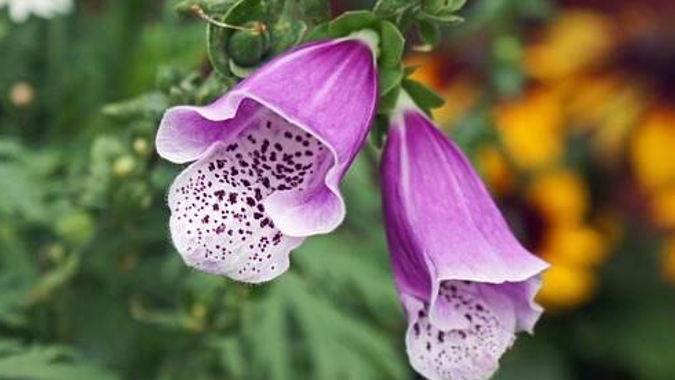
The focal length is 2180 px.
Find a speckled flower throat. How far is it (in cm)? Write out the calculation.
Pixel: (269, 160)
Edge pixels: (186, 262), (360, 39)
Apparent span = sqrt((360 - 186)^2 + (262 - 39)^2) = 283 px
Real span: about 4.6 cm
Depth = focal length * real span / apparent span = 2180 * 4.6 / 283 = 35.4 cm
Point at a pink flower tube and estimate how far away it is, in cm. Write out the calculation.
Pixel: (451, 256)
Edge pixels: (407, 102), (486, 377)
Apparent span = sqrt((486 - 407)^2 + (377 - 102)^2) = 286 px
Real span: about 4.8 cm
Depth = focal length * real span / apparent span = 2180 * 4.8 / 286 = 36.6 cm
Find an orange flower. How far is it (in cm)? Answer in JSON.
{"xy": [645, 91], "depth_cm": 71.6}
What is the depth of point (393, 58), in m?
0.366
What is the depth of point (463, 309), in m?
0.366
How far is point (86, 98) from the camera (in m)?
0.509
